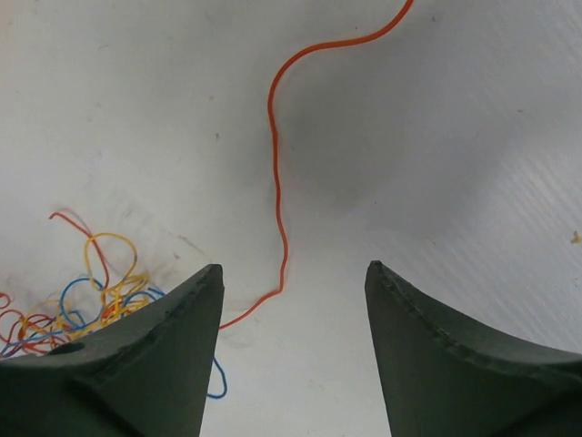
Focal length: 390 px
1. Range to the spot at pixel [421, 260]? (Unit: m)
0.172
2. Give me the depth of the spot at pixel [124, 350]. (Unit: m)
0.069
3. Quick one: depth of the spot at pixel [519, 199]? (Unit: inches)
5.6
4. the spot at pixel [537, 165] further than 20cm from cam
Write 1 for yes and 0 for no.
0
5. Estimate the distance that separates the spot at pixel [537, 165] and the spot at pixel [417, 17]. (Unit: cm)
6.5
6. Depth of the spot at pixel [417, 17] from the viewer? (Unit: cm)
12.7
